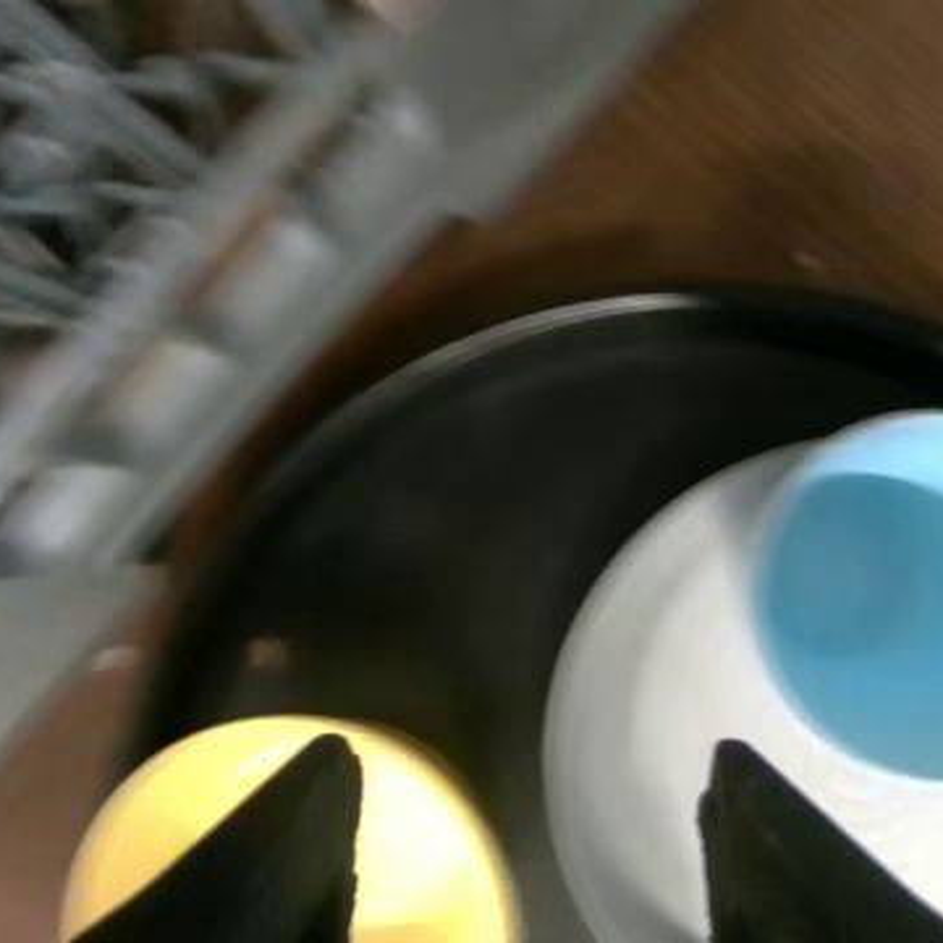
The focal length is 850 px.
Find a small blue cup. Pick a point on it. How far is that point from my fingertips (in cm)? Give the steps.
Where the fingertips would meet: at (522, 781), depth ≈ 9.5 cm
Small blue cup: at (936, 564), depth ≈ 22.5 cm
Ahead = object depth − fingertip depth = 22.5 − 9.5 = 13.0 cm
Right of the fingertips ≈ 11.0 cm
Down from the fingertips ≈ -1.0 cm
Distance = √(ahead² + right² + down²) = √(13.0² + 11.0² + (-1.0)²) = 17.1 cm
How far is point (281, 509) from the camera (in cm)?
27.2
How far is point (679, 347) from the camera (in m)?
0.267
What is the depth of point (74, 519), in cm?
22.5
